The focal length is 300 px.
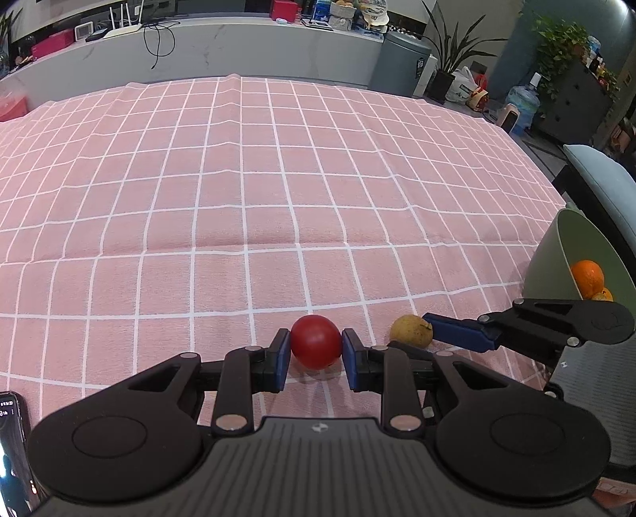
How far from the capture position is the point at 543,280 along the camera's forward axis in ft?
0.629

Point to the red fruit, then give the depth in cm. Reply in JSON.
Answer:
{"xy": [317, 341], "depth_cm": 14.3}

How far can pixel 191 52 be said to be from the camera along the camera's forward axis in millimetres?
1077

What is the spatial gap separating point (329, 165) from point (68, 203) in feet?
0.867

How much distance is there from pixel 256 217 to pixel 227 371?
0.163 m

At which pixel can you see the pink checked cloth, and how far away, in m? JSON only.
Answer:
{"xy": [247, 191], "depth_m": 0.244}

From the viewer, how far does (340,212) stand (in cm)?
25.2

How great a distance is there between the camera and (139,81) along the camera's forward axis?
3.574 ft

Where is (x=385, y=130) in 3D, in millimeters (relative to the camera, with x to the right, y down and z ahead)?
(89, -183, 363)

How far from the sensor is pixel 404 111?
421mm

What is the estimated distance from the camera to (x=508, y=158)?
0.440 m

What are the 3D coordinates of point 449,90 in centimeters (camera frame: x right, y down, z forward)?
(91.7, -123.3, 167.0)

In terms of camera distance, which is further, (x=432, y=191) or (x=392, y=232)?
(x=432, y=191)

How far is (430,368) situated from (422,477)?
0.167 ft

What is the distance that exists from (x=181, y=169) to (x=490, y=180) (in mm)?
395

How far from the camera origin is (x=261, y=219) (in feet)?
0.750

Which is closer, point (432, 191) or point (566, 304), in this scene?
point (566, 304)

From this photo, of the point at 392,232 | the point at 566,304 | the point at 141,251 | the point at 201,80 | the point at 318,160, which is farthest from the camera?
the point at 201,80

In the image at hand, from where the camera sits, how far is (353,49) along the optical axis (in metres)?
1.271
